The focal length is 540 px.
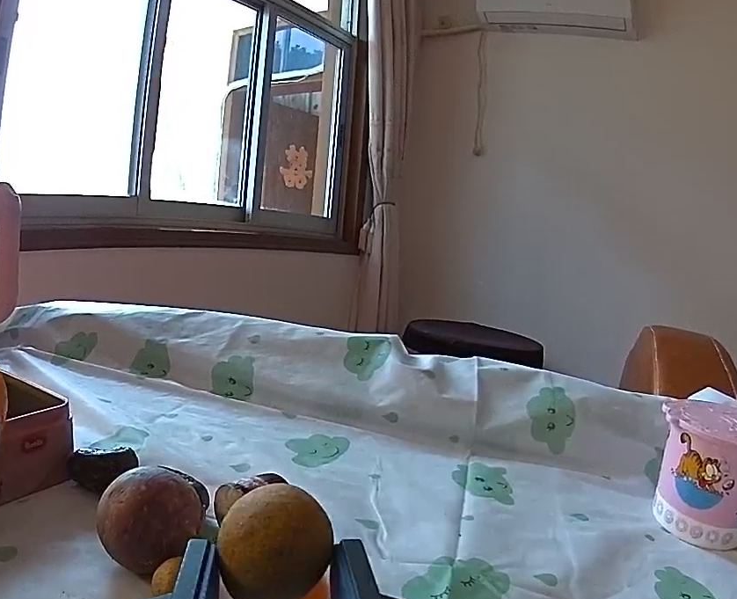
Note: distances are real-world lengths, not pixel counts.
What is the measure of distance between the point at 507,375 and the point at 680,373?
3.235ft

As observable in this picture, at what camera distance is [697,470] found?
309mm

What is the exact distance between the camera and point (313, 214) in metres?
2.491

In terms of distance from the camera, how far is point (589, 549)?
285mm

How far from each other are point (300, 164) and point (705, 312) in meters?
1.929

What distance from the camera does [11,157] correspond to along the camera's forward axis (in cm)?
121.6

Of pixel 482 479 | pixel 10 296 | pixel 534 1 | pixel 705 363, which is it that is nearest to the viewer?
pixel 482 479

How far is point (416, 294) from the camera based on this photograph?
9.105 ft

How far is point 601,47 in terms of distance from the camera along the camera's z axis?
228.1cm

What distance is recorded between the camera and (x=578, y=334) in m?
2.400

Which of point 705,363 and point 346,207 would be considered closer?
point 705,363

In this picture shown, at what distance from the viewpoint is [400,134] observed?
8.192 feet

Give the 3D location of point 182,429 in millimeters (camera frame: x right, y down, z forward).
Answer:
(-141, 97, 384)

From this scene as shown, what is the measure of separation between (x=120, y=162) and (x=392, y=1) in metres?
1.605

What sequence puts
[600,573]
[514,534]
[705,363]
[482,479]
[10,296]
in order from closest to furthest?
[600,573] < [514,534] < [482,479] < [10,296] < [705,363]

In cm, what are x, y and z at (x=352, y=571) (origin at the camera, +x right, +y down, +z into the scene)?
(-0.2, 5.3, 9.7)

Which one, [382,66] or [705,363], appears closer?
[705,363]

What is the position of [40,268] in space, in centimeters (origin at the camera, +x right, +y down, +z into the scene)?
(-86.2, -11.9, 125.6)

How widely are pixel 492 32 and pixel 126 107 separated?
1909mm

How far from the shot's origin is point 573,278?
241.2 cm

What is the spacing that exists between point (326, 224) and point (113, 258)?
1.176m

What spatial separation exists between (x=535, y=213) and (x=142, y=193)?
1750 millimetres

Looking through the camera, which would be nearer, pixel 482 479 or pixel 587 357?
pixel 482 479
